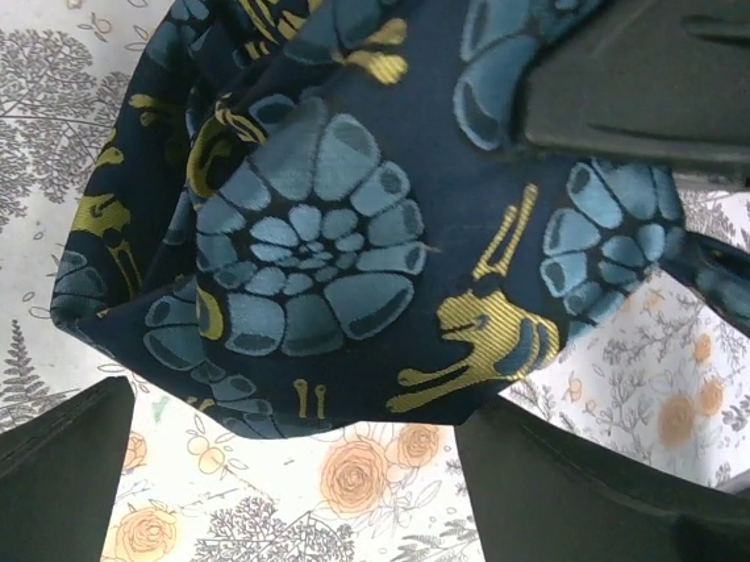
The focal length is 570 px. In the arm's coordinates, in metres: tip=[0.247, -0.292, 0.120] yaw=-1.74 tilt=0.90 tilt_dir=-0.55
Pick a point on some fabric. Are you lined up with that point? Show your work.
Fabric: pixel (336, 263)
Going straight down, the gripper lands at: (294, 393)
Error right in the image ≈ -0.013 m (measured parallel to the ground, though from here the point appears right of the landing spot)
Error up in the image ≈ 0.032 m
Image right, in the arm's axes = (cos(yaw), sin(yaw)) = (cos(-1.74), sin(-1.74)) = (-0.168, -0.986)
Image up, in the arm's axes = (-sin(yaw), cos(yaw)) = (0.986, -0.168)
Move = error right × image right + error up × image up = -0.013 × (-0.168, -0.986) + 0.032 × (0.986, -0.168) = (0.034, 0.007) m
New position = tip + move = (0.247, -0.292) + (0.034, 0.007) = (0.281, -0.285) m
Length of the move = √(0.034² + 0.007²) = 0.035 m
Lined up (within 0.02 m)? 0.035 ≥ 0.02, so no
